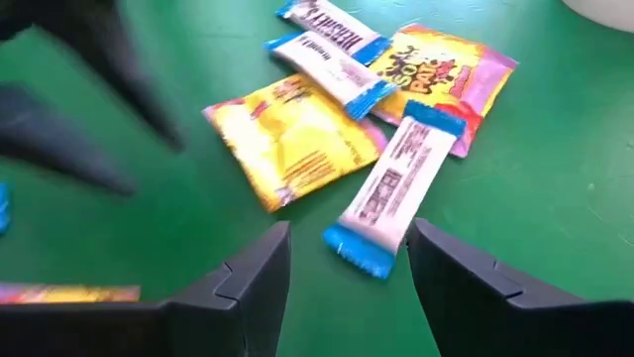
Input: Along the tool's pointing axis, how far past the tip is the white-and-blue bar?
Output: 4.6 centimeters
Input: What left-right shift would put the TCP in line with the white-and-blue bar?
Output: 2.5 centimeters to the right
